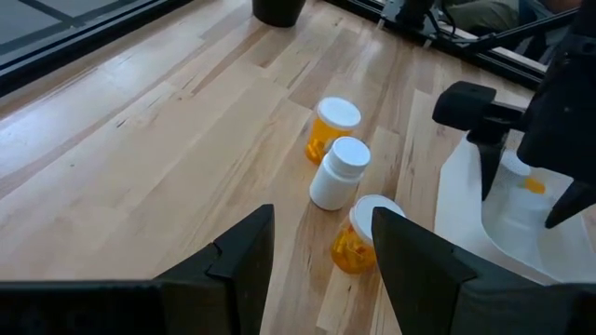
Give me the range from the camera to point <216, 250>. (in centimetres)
approximately 7.1 centimetres
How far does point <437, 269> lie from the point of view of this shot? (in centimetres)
approximately 6.5 centimetres
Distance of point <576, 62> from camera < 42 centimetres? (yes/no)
yes
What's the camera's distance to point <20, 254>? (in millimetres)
approximately 215 millimetres
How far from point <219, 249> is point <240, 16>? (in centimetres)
approximately 54.5 centimetres
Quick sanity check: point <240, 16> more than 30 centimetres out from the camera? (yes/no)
yes
